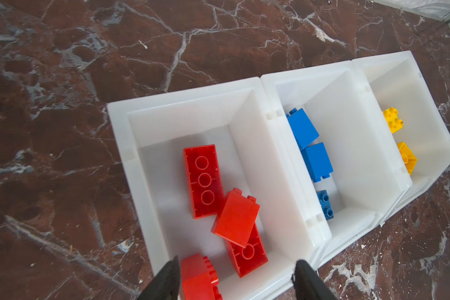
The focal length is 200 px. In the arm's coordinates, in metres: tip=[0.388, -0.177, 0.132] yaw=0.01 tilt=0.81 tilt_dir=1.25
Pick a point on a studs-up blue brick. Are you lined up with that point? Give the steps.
Studs-up blue brick: at (305, 132)
Where the gripper would land, going straight down: (195, 245)
Gap right in the picture ≈ 0.115 m
Gap up in the picture ≈ 0.114 m
Picture right, in the arm's axes = (cos(yaw), sin(yaw)) = (cos(0.01), sin(0.01)) = (1.000, 0.010)
Picture up, in the arm's axes = (-sin(yaw), cos(yaw)) = (-0.010, 1.000)
Move = gap right × picture right + gap up × picture up = 0.115 × (1.000, 0.010) + 0.114 × (-0.010, 1.000) = (0.114, 0.115) m
Goal = tip + move = (0.388, -0.177) + (0.114, 0.115) = (0.502, -0.062) m
Length of the move = √(0.114² + 0.115²) = 0.162 m
Lined up (within 0.02 m)? 0.162 ≥ 0.02, so no
